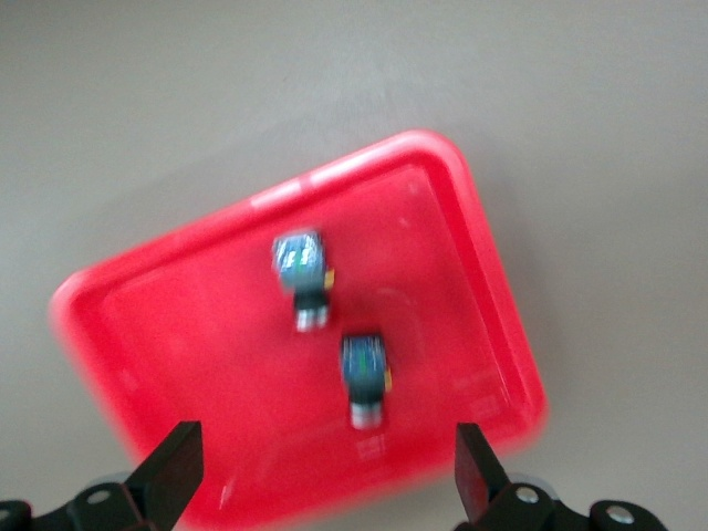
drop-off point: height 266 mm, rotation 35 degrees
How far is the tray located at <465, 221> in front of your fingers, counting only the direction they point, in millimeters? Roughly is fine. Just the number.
158

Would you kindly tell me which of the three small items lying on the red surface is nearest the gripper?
There are actually only two small items on the red surface, and the lower one is nearest the gripper.

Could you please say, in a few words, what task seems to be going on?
Picking up small items

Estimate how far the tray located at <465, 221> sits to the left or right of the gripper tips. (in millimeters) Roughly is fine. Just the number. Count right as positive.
89

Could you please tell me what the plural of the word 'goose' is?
The plural of 'goose' is 'geese'.

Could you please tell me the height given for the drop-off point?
The height given for the drop-off point is 266 mm.

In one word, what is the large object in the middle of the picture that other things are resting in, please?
Tray

